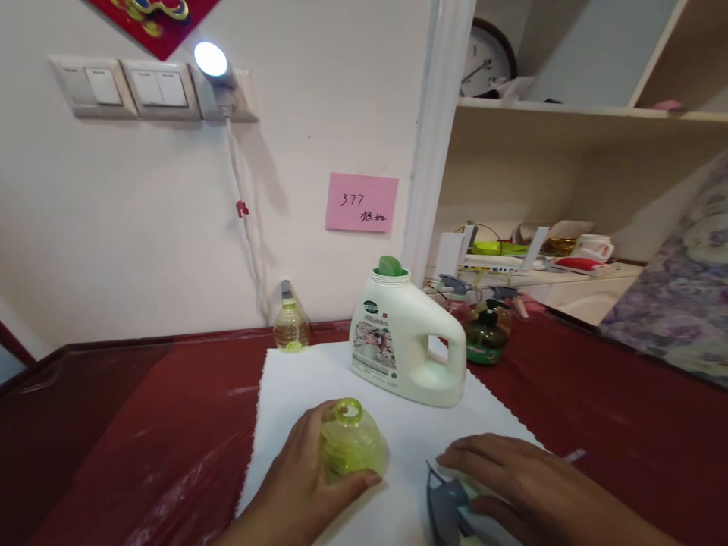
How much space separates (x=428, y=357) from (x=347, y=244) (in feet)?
1.05

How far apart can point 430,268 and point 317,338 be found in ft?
1.28

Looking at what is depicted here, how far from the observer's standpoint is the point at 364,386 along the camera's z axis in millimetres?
410

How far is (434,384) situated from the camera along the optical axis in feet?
1.22

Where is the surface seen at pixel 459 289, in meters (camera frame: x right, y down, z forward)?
(0.197, 0.045, 0.533)

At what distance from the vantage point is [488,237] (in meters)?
1.00

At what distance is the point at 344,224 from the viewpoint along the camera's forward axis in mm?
490

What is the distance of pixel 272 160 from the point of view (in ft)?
1.31

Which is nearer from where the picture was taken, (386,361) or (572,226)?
(386,361)

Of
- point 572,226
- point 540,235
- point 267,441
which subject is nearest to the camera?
point 267,441

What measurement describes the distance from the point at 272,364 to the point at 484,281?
63.8cm

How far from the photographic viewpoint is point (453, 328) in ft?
1.11

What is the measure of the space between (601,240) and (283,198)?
1045 mm

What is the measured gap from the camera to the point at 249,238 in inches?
17.59

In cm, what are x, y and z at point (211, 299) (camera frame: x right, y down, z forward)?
(-33.7, 7.7, 48.8)

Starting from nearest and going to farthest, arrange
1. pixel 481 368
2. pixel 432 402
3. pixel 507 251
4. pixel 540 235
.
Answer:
1. pixel 432 402
2. pixel 481 368
3. pixel 540 235
4. pixel 507 251

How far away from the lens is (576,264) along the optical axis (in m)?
0.88

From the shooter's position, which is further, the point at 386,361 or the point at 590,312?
the point at 590,312

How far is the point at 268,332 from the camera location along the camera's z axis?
0.55m

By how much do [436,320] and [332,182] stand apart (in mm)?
364

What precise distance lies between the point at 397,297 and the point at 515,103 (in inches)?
21.36

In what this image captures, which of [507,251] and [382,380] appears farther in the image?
[507,251]

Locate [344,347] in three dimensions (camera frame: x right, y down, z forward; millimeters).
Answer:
(-42, 207, 503)
